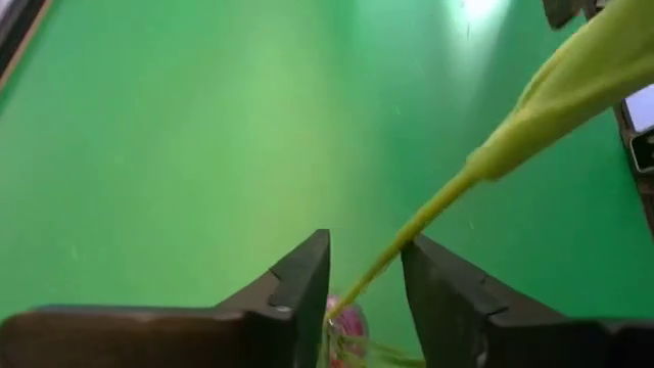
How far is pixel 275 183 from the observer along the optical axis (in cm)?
33.3

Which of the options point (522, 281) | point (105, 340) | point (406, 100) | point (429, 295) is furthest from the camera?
point (406, 100)

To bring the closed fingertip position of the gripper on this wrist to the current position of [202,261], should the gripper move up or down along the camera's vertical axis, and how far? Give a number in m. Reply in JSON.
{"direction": "down", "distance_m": 0.047}

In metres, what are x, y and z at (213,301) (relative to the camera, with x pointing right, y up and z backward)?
(-0.101, -0.098, -0.285)

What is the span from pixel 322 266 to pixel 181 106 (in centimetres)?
34.5

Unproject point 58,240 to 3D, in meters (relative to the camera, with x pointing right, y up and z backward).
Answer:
(-0.248, -0.048, -0.299)

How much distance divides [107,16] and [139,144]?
0.198 meters

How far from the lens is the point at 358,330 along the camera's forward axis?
27.8 cm

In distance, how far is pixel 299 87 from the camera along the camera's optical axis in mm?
384

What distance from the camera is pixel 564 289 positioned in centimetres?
30.6

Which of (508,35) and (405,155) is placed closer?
(405,155)

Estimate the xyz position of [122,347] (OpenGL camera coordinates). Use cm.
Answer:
(-2.3, -1.8, -3.6)

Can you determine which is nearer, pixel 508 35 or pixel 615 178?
pixel 615 178

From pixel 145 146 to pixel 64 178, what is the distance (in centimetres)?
8.0

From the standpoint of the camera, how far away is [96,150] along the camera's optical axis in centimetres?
33.8

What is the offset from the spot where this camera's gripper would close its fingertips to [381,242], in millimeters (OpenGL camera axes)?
(39, -33, -205)

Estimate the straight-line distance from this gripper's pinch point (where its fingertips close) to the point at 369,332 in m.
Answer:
0.202

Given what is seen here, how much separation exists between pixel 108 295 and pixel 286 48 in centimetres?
32.2

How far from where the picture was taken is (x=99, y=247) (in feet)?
0.978

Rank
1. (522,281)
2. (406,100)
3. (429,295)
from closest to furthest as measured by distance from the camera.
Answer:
(429,295), (522,281), (406,100)

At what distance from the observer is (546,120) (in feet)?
0.237

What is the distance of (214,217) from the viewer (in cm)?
31.6

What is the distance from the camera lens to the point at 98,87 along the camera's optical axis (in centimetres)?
36.9

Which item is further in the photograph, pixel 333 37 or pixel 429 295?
pixel 333 37

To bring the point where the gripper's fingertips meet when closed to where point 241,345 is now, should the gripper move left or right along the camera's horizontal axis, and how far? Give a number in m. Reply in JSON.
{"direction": "left", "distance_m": 0.020}

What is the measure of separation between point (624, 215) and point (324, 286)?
0.399 metres

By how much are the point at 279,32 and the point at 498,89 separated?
0.279m
